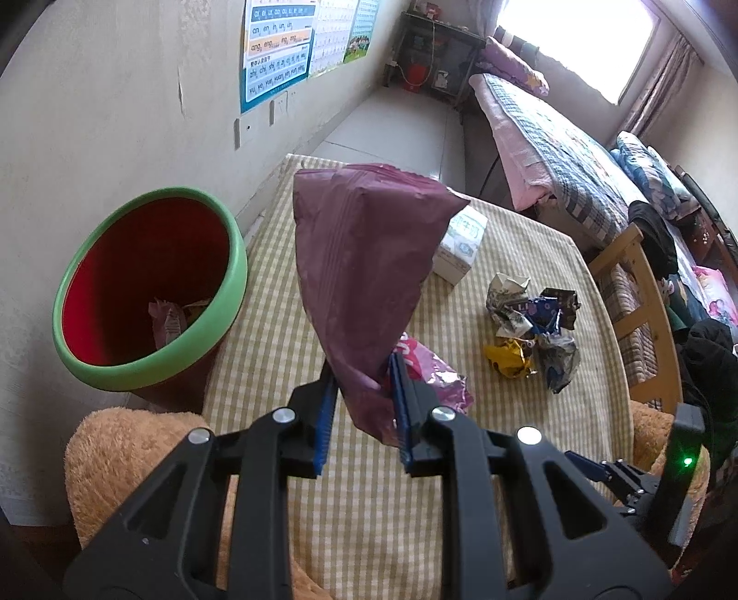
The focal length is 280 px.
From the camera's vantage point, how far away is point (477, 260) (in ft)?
1.166

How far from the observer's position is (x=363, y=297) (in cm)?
9.8

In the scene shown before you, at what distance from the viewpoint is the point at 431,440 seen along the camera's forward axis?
0.236 feet

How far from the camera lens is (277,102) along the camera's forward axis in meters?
0.676

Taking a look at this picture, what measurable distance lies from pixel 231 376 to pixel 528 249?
0.442 metres

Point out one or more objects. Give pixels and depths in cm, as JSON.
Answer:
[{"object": "green-rimmed bin", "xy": [152, 286], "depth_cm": 33.6}, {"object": "white carton", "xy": [461, 245], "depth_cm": 30.5}, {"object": "table", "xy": [286, 323], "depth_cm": 25.1}, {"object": "pink foil wrapper", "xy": [434, 369], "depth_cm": 13.6}, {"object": "purple snack bag", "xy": [365, 259], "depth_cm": 9.5}]

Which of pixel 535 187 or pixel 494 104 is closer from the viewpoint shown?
pixel 535 187

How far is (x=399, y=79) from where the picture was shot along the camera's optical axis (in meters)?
1.914

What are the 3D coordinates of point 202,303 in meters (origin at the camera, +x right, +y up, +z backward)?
(-0.260, -0.021, -0.392)

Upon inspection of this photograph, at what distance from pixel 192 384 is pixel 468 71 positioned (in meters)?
2.565

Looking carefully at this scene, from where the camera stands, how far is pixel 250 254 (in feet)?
0.929

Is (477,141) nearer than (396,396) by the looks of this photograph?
No

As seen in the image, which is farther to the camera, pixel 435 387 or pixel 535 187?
pixel 535 187

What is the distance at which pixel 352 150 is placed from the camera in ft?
4.034

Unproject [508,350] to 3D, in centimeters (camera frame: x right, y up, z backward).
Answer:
(14.1, -5.9, -25.6)

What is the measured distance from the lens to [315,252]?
0.325 feet

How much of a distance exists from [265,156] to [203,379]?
2.560ft

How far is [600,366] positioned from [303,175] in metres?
0.464
